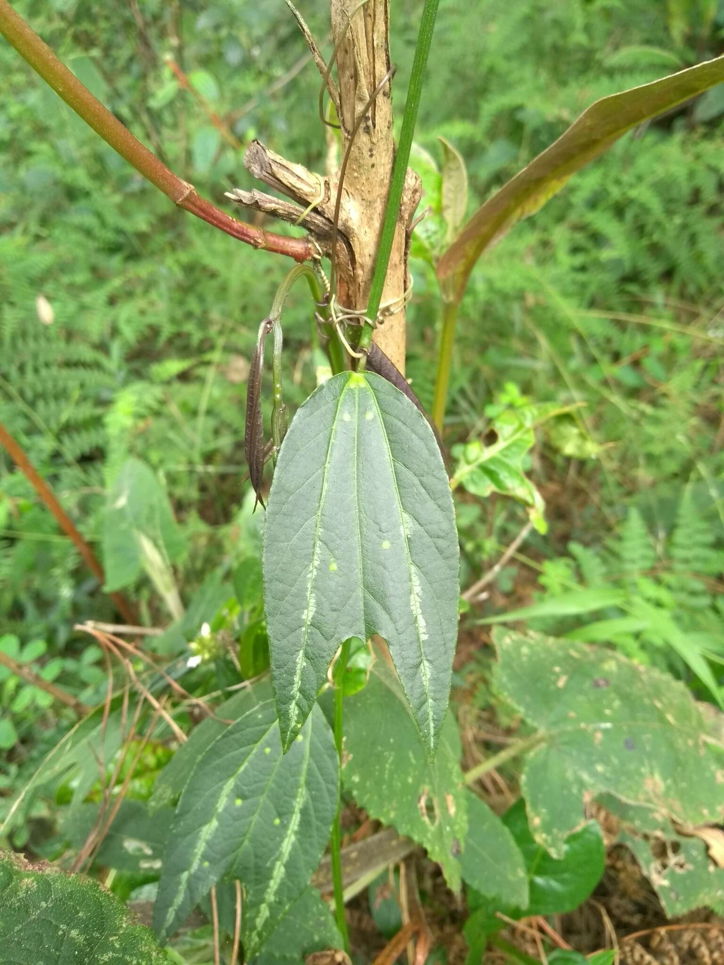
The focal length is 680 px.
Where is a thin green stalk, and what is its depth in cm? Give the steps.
Position in the image: (338, 828)
Edges: (347, 640), (347, 952)
Apparent span = 952 - 640 = 312 px
Actual span ~ 10.4 cm
Distance from the camera = focal length * actual span / apparent span = 680 * 10.4 / 312 = 22.7 cm
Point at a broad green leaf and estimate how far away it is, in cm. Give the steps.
Position in the image: (359, 546)
Edges: (353, 372), (429, 749)
Apparent span = sqrt((429 - 353)**2 + (749 - 372)**2) = 385 px
Actual span ~ 10.1 cm
Distance from the camera = focal length * actual span / apparent span = 680 * 10.1 / 385 = 17.8 cm
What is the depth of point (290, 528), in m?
0.173
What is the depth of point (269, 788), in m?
0.234
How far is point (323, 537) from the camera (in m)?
0.177
